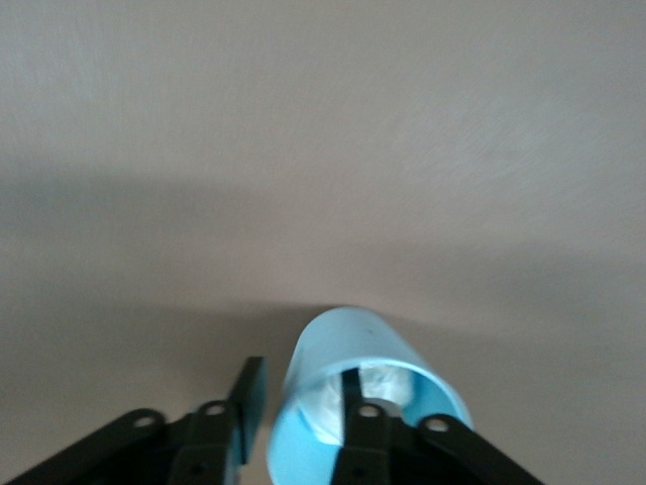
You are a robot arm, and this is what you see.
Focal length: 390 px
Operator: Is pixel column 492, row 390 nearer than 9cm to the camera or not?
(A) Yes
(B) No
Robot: B
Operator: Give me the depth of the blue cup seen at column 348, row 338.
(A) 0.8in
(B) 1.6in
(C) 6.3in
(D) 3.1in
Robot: C
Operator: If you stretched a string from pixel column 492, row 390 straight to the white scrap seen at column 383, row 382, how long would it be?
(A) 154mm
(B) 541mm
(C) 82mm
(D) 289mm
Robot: C
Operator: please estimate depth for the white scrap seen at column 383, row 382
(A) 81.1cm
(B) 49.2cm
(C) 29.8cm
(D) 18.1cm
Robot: D
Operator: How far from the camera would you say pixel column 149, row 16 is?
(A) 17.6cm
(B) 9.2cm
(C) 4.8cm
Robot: A
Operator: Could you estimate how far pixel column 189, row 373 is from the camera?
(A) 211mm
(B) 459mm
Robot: A
